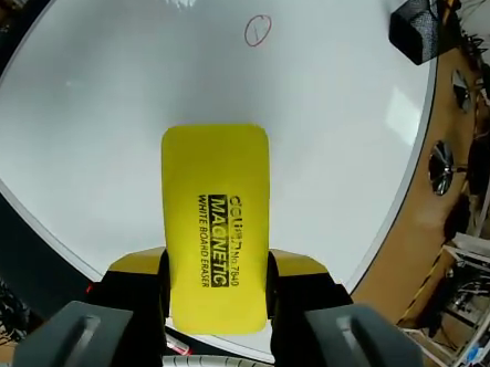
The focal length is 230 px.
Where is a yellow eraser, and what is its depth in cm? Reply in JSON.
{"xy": [216, 165], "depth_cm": 9.6}
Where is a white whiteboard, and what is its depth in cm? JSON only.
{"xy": [240, 7], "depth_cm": 24.1}
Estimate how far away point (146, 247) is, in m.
0.225
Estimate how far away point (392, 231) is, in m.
0.237
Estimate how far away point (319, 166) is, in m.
0.233
